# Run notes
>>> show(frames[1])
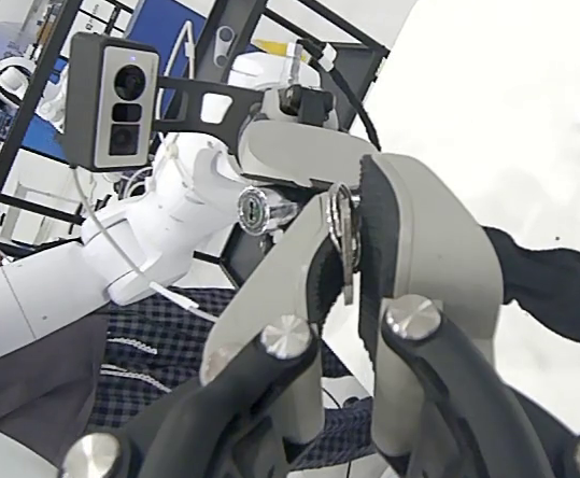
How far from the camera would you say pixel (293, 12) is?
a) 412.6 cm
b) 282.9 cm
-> b)
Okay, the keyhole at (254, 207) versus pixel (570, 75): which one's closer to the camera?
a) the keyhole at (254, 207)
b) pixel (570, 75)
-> a)
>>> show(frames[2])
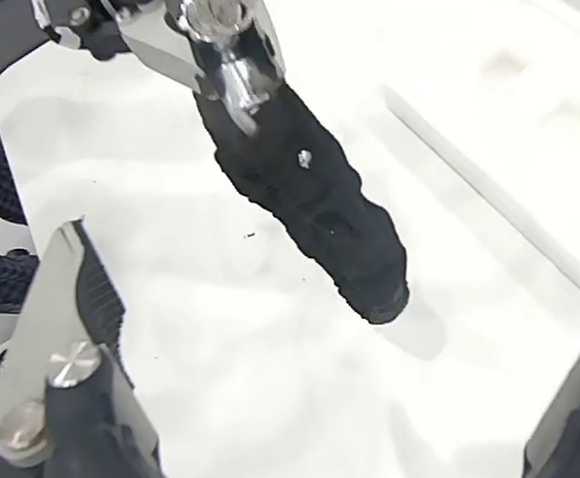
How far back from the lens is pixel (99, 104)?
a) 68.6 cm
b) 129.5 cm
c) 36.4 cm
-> a)
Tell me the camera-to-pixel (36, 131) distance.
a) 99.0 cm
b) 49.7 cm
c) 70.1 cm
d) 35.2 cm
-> c)
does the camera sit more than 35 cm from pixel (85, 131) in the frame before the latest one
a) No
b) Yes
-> a)
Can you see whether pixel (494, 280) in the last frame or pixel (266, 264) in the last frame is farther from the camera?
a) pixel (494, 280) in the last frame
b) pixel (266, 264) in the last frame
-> b)
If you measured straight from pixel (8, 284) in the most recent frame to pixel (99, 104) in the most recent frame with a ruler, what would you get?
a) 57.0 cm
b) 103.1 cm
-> a)
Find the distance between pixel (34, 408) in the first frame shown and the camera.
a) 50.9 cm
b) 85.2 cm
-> b)
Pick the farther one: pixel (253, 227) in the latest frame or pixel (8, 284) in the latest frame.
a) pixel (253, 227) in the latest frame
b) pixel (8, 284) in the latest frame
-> b)
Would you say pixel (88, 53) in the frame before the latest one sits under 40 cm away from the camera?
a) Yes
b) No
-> a)
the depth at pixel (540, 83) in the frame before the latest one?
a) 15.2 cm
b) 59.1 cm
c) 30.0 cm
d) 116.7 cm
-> b)
